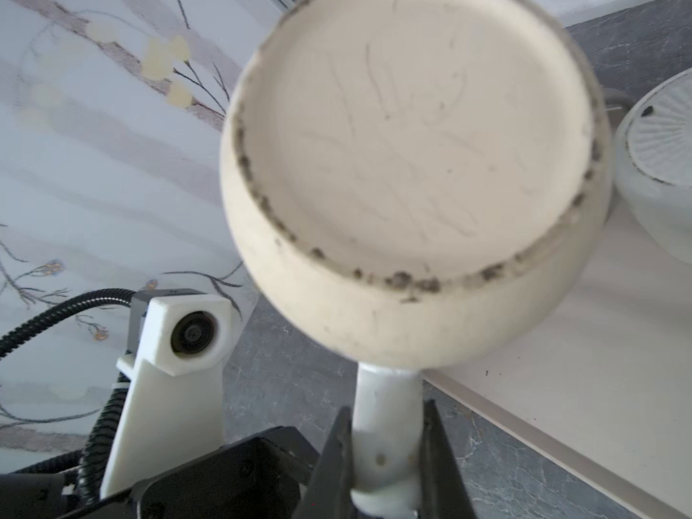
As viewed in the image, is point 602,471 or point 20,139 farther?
point 20,139

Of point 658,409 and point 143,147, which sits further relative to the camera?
point 143,147

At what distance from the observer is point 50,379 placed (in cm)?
60.4

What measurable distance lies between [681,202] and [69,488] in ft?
1.136

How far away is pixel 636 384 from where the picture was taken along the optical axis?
194 millimetres

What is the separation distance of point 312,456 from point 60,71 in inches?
24.92

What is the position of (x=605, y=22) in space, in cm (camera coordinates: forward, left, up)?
(30.3, -27.8, 23.7)

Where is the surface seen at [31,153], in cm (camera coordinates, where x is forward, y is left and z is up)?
(52.9, 44.9, 14.6)

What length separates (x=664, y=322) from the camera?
0.192 meters

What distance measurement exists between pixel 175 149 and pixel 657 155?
0.663 meters

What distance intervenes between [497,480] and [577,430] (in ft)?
0.230

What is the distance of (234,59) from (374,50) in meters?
0.669

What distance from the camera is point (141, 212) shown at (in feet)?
1.996

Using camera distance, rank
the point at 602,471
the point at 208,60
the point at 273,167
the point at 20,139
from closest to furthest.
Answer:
the point at 273,167, the point at 602,471, the point at 20,139, the point at 208,60

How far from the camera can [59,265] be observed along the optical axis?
575 millimetres

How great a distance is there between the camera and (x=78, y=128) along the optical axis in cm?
54.5

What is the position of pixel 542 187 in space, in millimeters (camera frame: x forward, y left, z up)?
(46, -30, 10)

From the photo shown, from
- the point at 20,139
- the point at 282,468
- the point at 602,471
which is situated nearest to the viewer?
the point at 282,468

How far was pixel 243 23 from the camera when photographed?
60.7 centimetres

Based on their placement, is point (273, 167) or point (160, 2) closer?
point (273, 167)

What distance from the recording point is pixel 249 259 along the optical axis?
0.059 m

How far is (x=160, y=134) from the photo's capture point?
0.594 metres

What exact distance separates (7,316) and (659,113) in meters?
0.798
